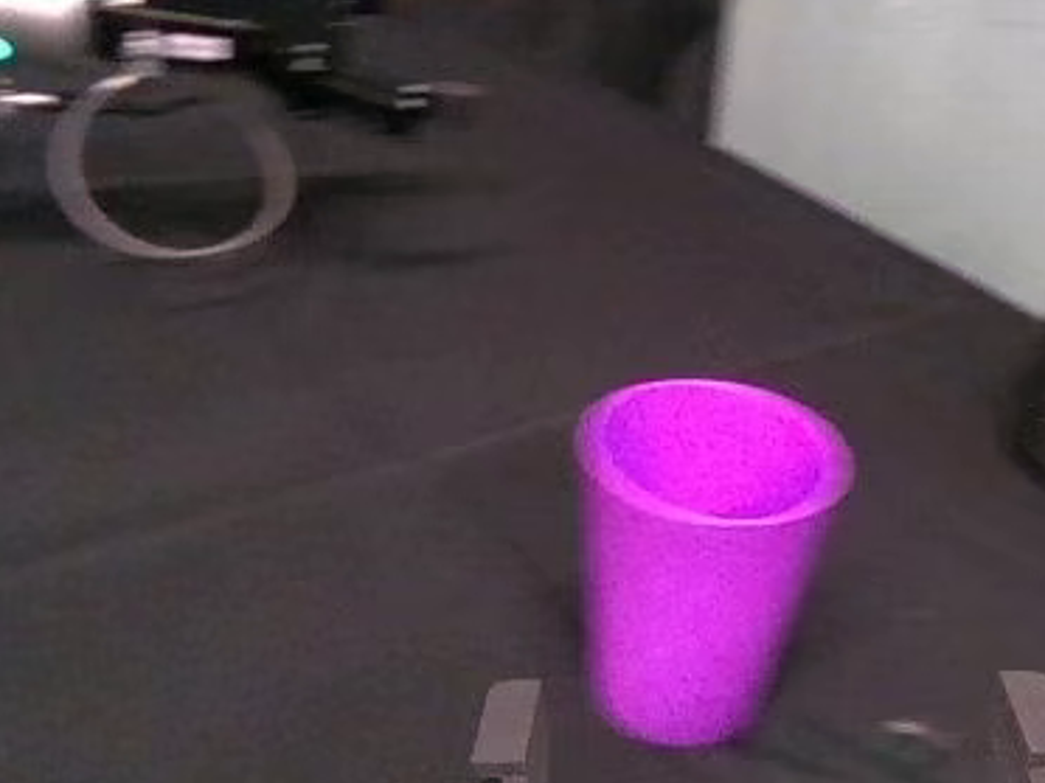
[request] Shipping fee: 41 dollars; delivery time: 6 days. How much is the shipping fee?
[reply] The shipping fee is 41 dollars.
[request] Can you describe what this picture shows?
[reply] A bright magenta cup stands on a dark surface, with a grey ring and some blurry dark equipment behind it and a pale panel at the upper right.
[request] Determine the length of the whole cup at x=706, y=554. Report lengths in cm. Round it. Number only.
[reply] 10
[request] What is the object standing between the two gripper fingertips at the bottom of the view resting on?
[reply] It is resting on a dark grey surface.
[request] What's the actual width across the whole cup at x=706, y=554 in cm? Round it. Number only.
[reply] 6
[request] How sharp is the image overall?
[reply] Somewhat blurry and grainy
